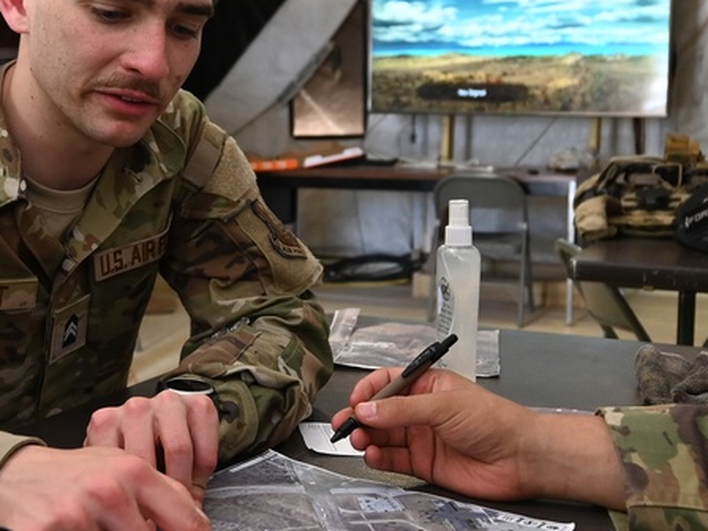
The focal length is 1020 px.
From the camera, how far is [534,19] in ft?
18.3

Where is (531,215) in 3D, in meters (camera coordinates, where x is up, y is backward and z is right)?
(0.29, -5.89, 1.04)

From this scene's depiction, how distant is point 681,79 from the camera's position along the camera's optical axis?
5629 mm

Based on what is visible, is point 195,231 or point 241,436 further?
point 195,231

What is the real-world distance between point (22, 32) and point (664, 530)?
1.14 meters

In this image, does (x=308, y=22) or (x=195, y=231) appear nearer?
(x=195, y=231)

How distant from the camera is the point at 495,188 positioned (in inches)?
193

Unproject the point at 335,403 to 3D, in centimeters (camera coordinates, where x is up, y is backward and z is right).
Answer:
(-16, -125, -2)

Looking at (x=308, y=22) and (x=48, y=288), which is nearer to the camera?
(x=48, y=288)

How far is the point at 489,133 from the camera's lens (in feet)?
20.0

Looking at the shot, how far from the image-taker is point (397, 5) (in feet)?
19.3

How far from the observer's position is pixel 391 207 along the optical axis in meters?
6.39

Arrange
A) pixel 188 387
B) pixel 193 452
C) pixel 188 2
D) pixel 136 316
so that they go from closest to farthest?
pixel 193 452, pixel 188 387, pixel 188 2, pixel 136 316

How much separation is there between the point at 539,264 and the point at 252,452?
4.88m

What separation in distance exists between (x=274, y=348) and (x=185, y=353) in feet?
0.68

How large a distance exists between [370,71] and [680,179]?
3539 millimetres

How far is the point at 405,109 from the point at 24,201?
470 centimetres

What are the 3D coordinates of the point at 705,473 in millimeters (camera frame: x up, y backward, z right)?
(-176, -864, 299)

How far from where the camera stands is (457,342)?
3.76 ft

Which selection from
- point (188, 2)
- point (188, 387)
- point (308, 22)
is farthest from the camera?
point (308, 22)

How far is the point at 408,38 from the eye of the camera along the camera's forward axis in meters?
5.90

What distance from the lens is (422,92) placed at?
19.4ft

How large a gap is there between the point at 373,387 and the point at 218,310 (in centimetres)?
55
